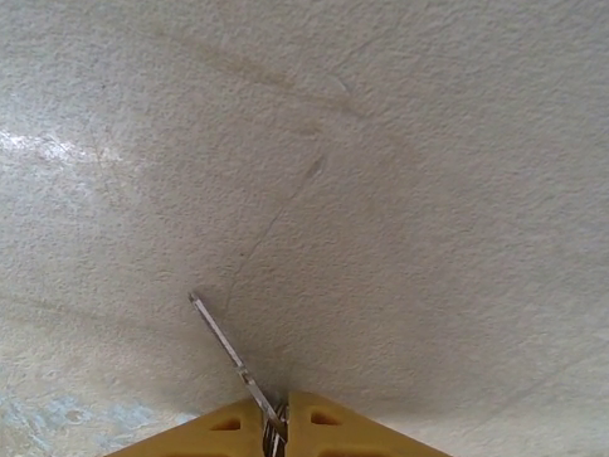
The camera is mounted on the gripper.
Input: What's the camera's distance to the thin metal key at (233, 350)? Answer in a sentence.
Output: Measured from the camera, the thin metal key at (233, 350) is 8.5 centimetres away.
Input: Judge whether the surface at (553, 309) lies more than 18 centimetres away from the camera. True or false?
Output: false
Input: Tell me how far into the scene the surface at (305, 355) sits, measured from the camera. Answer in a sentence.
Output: Seen from the camera, the surface at (305, 355) lies at a depth of 8.6 centimetres.
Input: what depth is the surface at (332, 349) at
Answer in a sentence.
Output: From the lens, the surface at (332, 349) is about 8.5 centimetres away.
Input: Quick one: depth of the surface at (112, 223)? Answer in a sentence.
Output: The distance between the lens and the surface at (112, 223) is 7.1 centimetres.
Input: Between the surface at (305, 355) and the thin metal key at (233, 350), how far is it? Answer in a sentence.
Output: Measured point to point, the thin metal key at (233, 350) and the surface at (305, 355) are 1.3 centimetres apart.
